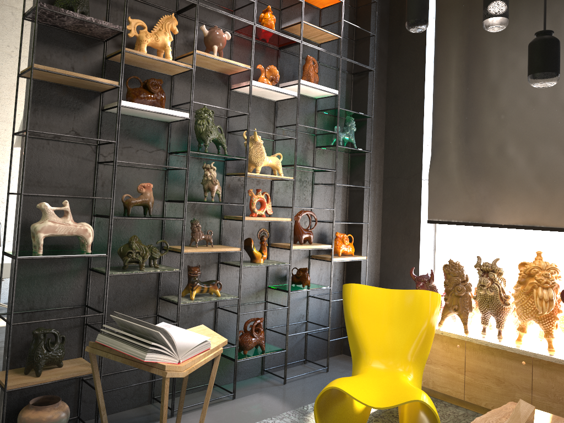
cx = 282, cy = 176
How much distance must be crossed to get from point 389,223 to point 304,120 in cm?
135

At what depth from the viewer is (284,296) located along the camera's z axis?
419cm

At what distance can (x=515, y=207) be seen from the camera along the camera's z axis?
3.90 meters

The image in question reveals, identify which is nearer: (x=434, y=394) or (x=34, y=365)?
(x=34, y=365)

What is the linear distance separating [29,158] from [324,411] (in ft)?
7.34

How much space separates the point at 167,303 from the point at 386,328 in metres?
1.51

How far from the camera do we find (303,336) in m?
4.33

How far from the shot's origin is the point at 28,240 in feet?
9.24

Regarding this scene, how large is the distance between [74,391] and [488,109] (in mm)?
3729

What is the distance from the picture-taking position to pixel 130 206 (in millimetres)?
3054

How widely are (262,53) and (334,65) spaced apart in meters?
0.90

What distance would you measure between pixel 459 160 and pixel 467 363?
1.71 m

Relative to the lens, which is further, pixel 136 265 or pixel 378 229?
pixel 378 229

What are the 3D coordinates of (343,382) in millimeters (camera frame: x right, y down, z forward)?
(344, 1154, 2726)

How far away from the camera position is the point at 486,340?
3376 mm

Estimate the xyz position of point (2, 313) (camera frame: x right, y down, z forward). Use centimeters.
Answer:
(-159, 78, 278)

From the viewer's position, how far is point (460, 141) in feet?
14.2

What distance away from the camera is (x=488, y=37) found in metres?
4.16

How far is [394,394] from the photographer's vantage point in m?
2.70

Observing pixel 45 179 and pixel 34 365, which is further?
pixel 45 179

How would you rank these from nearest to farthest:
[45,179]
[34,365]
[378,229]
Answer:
[34,365]
[45,179]
[378,229]

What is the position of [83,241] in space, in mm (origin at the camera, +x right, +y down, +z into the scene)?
(-1178, 388, 2891)

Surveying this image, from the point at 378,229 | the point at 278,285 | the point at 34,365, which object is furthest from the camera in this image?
the point at 378,229
